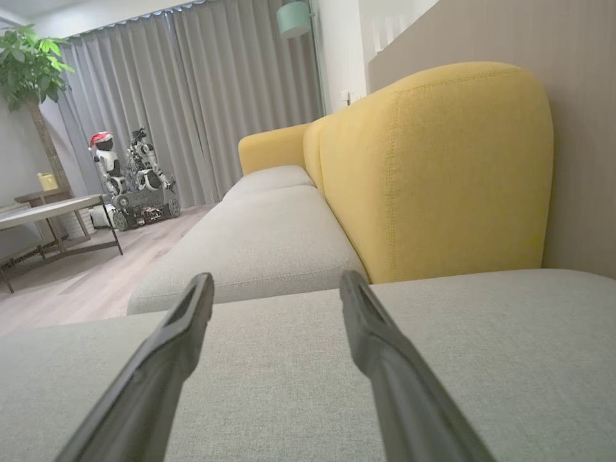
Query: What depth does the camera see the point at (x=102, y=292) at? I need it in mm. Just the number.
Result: 1579
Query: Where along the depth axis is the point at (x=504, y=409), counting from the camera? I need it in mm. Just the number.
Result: 252
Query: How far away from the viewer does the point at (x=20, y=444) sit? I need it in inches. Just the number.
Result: 9.9
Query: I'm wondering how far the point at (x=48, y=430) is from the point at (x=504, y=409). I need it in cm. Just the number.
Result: 41.7
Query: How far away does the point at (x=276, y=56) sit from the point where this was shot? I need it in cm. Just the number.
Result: 348.3
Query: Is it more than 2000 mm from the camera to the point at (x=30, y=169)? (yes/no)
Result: yes
